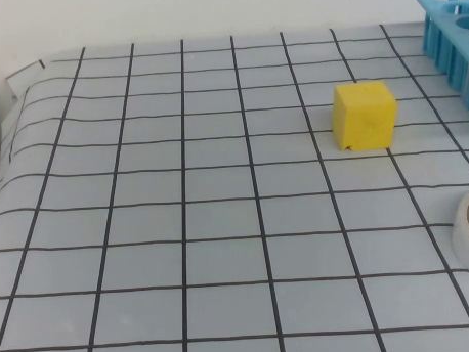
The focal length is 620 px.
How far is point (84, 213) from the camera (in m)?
0.43
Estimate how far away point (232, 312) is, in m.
0.34
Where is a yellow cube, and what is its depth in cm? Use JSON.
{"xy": [365, 105], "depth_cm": 44.6}
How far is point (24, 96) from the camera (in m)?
0.60
